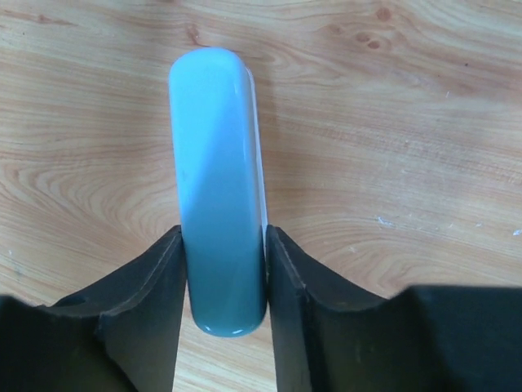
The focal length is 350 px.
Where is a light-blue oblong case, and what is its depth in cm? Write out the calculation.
Position in the image: (215, 138)
Edges: (207, 48), (235, 335)
Apparent size = √((235 − 207)² + (335 − 48)²) = 288 px
Physical size ≈ 10.2 cm
Distance = focal length × physical size / apparent size = 350 × 10.2 / 288 = 12.4 cm
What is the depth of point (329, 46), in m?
0.143
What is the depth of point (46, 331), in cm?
4.2
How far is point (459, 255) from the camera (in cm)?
15.2
